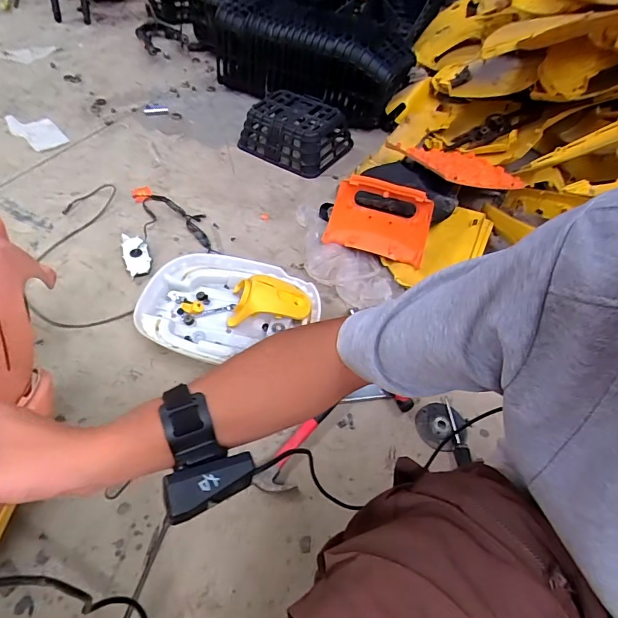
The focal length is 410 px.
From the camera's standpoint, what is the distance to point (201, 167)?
4.111 ft

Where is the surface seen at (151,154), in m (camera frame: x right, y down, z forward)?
(-0.482, -0.473, 1.261)

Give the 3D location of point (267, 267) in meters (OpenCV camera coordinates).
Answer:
(-0.094, -0.092, 0.921)

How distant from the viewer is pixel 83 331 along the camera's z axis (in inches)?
32.50

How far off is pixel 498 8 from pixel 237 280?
4.814 feet

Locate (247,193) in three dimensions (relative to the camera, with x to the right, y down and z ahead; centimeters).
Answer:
(-17.7, -33.1, 118.6)

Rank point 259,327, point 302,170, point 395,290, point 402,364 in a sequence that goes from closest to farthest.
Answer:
point 402,364 < point 259,327 < point 395,290 < point 302,170

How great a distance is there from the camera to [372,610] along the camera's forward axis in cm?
31.1

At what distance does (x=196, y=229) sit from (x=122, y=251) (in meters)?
0.184

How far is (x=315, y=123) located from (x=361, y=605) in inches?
49.38

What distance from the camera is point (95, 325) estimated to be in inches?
32.77

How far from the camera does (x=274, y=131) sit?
4.280 ft

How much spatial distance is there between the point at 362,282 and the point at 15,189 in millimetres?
965

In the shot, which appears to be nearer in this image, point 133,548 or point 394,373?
point 394,373

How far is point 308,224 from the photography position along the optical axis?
1.102 meters

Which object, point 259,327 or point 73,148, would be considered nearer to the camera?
point 259,327

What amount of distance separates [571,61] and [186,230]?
3.755ft

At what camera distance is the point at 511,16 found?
1.568 meters

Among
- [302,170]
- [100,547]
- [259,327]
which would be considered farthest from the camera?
[302,170]

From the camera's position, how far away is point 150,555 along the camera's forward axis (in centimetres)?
58.2

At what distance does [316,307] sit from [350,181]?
30.8 cm

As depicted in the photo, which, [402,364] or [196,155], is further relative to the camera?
[196,155]

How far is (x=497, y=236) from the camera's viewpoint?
42.52 inches
